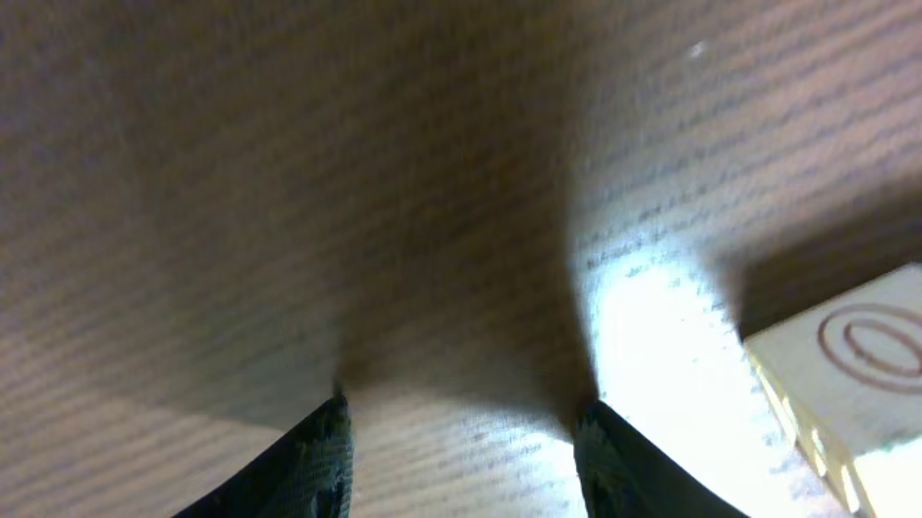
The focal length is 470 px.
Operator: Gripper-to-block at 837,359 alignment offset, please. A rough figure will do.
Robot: Just 6 centimeters right and 2 centimeters up.
